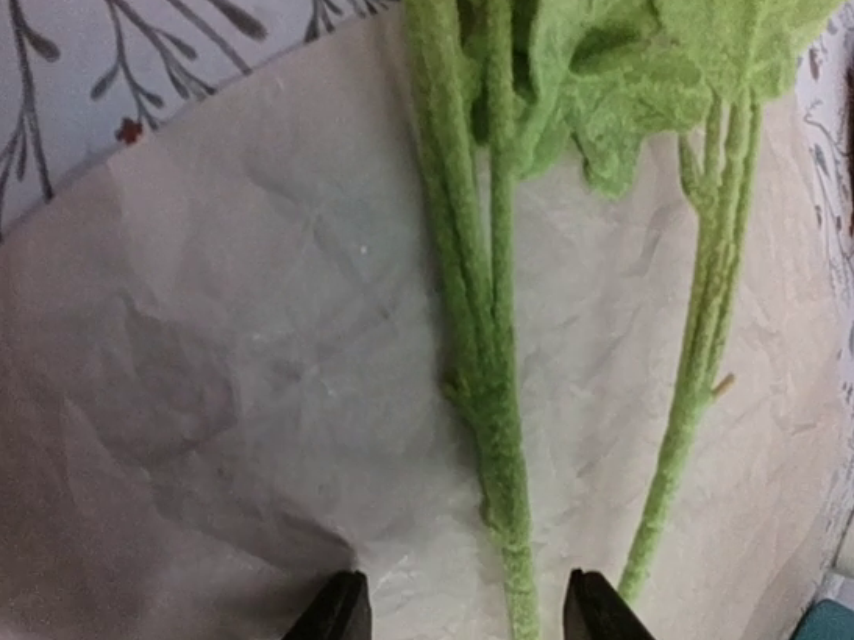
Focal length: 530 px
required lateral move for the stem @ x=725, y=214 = right
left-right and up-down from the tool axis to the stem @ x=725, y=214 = right 0.058 metres; up 0.063 metres
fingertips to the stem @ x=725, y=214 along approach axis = 0.046 metres
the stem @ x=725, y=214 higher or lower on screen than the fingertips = higher
